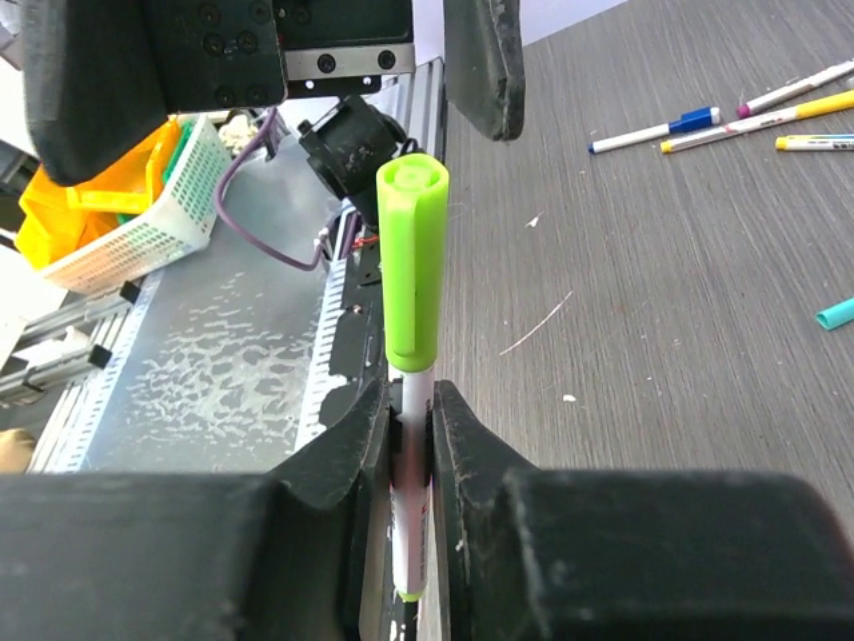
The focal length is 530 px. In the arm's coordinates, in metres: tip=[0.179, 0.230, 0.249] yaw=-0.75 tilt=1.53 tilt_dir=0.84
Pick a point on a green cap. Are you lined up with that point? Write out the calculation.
Green cap: at (414, 180)
Going straight down, the gripper lands at: (578, 571)
Offset right in the image: about 0.032 m, after correcting for the viewing angle (in raw pixels, the point is left of the landing spot)
Offset up in the image: about -0.004 m
Image right, in the arm's axes = (cos(yaw), sin(yaw)) = (cos(-0.75), sin(-0.75)) = (0.732, -0.682)
Image up, in the arm's axes = (-sin(yaw), cos(yaw)) = (0.682, 0.732)
Move = offset right * image right + offset up * image up = 0.032 * (0.732, -0.682) + (-0.004) * (0.682, 0.732) = (0.021, -0.025) m
New position = tip + move = (0.179, 0.230) + (0.021, -0.025) = (0.200, 0.205) m
Distance to move = sqrt(0.021^2 + (-0.025)^2) = 0.033 m
Lined up (within 0.02 m)? 0.033 >= 0.02, so no
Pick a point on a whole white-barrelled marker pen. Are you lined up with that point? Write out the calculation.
Whole white-barrelled marker pen: at (707, 116)
Going straight down, the gripper lands at: (578, 571)
Offset right in the image: about 0.181 m
Offset up in the image: about 0.345 m
Image right, in the arm's axes = (cos(yaw), sin(yaw)) = (cos(-0.75), sin(-0.75)) = (0.732, -0.682)
Image up, in the arm's axes = (-sin(yaw), cos(yaw)) = (0.682, 0.732)
Move = offset right * image right + offset up * image up = 0.181 * (0.732, -0.682) + 0.345 * (0.682, 0.732) = (0.368, 0.129) m
New position = tip + move = (0.179, 0.230) + (0.368, 0.129) = (0.547, 0.359) m
Distance to move = sqrt(0.368^2 + 0.129^2) = 0.390 m
Lined up (within 0.02 m)? 0.390 >= 0.02, so no
